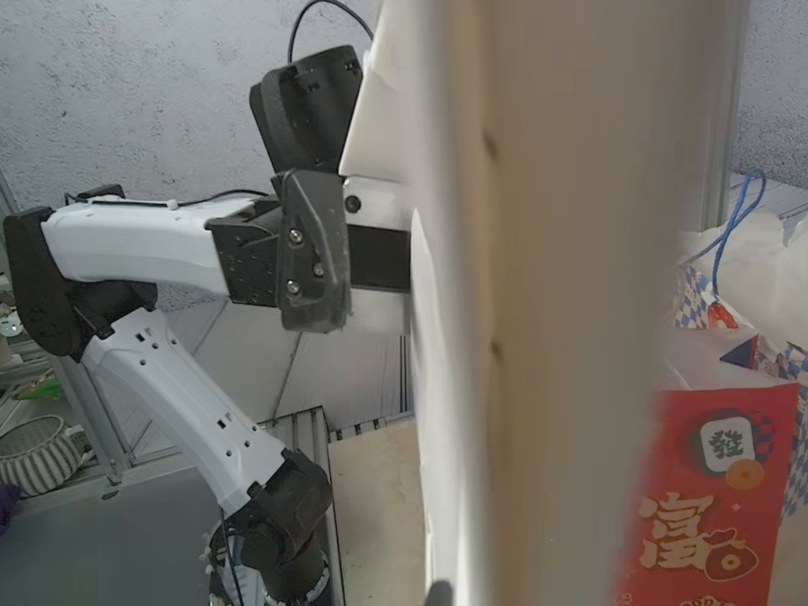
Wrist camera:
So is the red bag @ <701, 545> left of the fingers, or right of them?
right
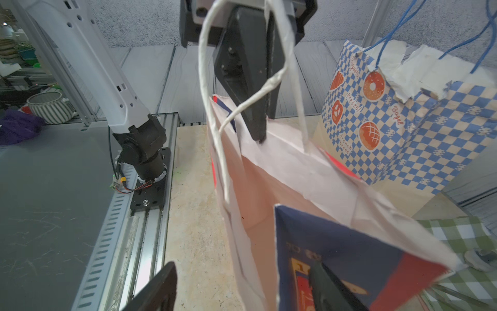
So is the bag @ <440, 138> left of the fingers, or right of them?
right
